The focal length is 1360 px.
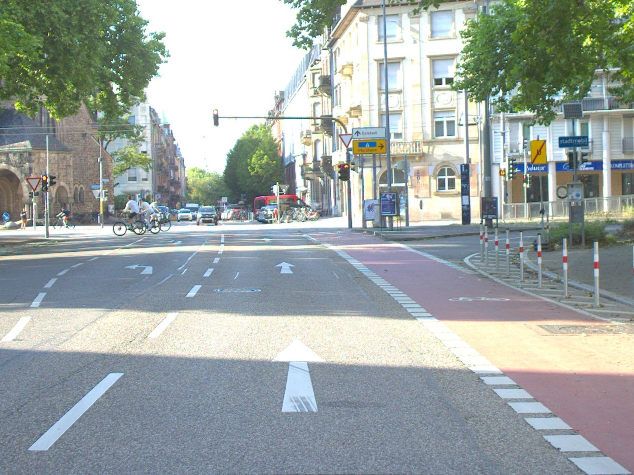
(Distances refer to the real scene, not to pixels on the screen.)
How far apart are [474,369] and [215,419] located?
140 inches

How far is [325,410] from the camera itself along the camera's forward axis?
9.64 m

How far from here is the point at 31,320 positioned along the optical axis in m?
16.8

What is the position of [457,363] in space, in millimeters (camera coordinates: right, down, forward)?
(1277, 1145, 12378)

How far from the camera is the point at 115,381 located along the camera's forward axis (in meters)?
11.1

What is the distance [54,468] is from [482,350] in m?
6.62

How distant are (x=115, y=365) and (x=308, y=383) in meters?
1.99

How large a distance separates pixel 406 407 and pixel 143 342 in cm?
495

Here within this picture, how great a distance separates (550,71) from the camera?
1155 inches

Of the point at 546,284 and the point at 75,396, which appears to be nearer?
the point at 75,396

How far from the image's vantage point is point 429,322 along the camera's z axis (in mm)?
16313

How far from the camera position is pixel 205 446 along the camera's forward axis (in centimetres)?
817

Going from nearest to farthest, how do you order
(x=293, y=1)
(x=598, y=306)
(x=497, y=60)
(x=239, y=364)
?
(x=239, y=364)
(x=598, y=306)
(x=293, y=1)
(x=497, y=60)

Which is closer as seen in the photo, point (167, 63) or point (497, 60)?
point (497, 60)

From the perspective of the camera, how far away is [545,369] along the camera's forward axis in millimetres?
11878

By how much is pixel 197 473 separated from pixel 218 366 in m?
4.87

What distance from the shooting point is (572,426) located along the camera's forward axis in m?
9.14

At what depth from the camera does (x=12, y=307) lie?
60.2 ft

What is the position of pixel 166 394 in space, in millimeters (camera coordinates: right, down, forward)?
(-1146, 1189, 10315)

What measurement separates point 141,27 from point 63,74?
466cm

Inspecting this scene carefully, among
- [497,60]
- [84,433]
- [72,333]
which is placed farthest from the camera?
[497,60]

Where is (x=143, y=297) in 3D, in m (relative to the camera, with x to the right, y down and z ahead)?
(-2.56, 0.88, 20.03)

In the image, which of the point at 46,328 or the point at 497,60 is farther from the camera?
the point at 497,60
